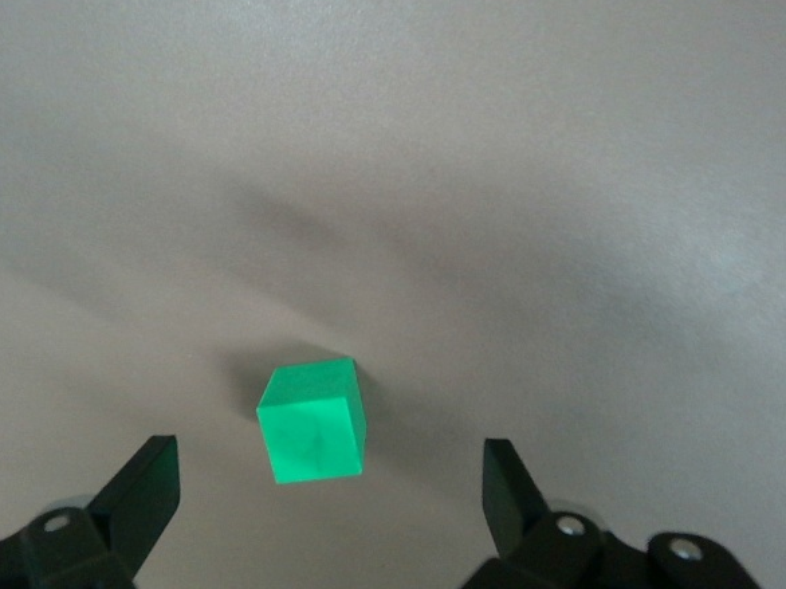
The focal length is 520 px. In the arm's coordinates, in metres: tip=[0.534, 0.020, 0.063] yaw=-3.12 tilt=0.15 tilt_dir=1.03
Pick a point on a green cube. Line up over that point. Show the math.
Green cube: pixel (314, 421)
Going straight down, the gripper lands at: (337, 430)
Offset right in the picture ≈ -0.009 m
Offset up in the picture ≈ 0.003 m
Picture right, in the arm's axes = (cos(yaw), sin(yaw)) = (cos(-3.12), sin(-3.12)) = (-1.000, -0.022)
Picture up, in the arm's axes = (-sin(yaw), cos(yaw)) = (0.022, -1.000)
Move = offset right × picture right + offset up × picture up = -0.009 × (-1.000, -0.022) + 0.003 × (0.022, -1.000) = (0.009, -0.003) m
Goal = tip + move = (0.534, 0.020) + (0.009, -0.003) = (0.543, 0.017) m
Distance to move = √(0.009² + (-0.003)²) = 0.009 m
Lined up to begin with (within 0.02 m)? 0.009 < 0.02, so yes
